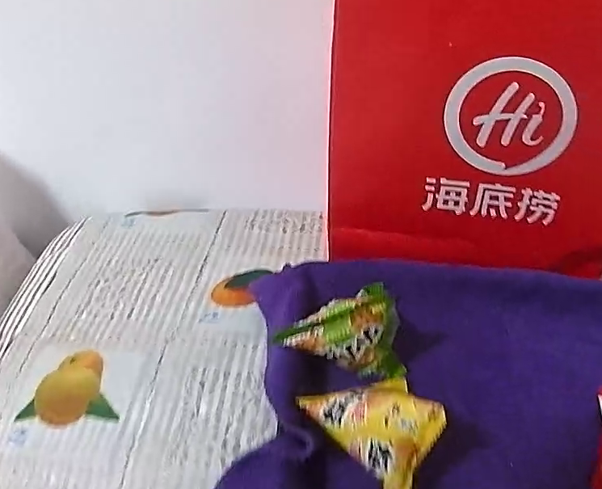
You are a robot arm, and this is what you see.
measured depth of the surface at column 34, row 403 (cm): 31.1
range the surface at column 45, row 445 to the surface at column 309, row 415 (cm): 18.5
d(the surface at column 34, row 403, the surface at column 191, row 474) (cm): 14.2
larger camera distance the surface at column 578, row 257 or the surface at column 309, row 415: surface at column 578, row 257
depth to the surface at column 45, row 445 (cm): 28.3
